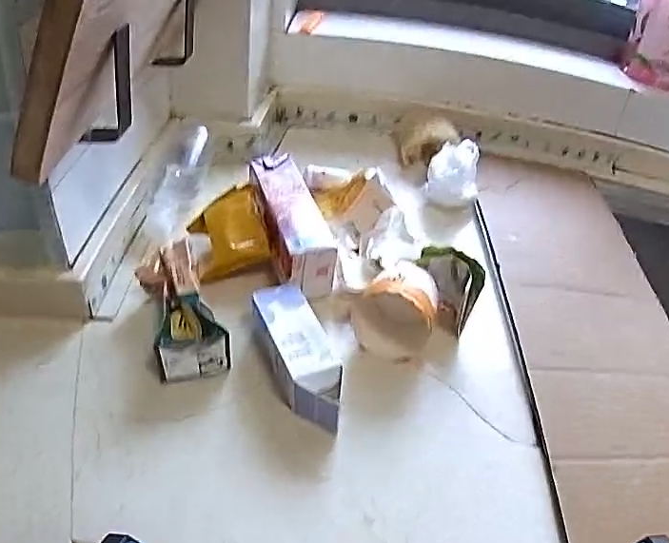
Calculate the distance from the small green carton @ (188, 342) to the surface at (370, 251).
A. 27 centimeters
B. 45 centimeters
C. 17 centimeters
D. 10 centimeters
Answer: C. 17 centimeters
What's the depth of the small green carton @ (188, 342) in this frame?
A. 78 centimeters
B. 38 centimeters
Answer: B. 38 centimeters
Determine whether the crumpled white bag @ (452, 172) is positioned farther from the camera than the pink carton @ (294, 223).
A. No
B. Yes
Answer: B. Yes
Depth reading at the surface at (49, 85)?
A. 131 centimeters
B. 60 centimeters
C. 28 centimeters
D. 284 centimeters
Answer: C. 28 centimeters
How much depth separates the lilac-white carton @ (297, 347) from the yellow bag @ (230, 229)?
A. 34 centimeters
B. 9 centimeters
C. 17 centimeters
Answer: B. 9 centimeters
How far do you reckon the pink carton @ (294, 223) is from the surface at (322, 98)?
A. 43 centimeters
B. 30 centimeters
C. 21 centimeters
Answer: B. 30 centimeters
